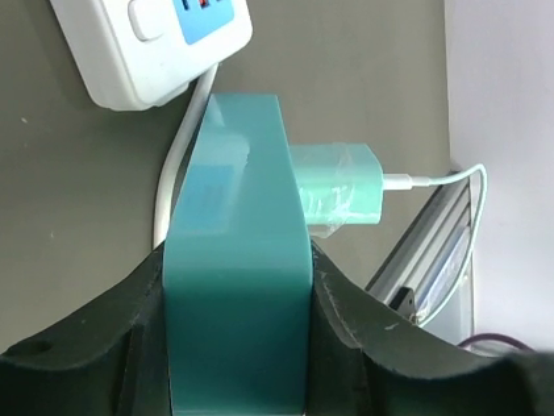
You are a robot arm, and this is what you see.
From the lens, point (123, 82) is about 181 mm away.
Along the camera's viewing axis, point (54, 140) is 190 mm out.
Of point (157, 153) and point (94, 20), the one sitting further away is point (157, 153).
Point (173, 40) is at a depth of 192 mm.
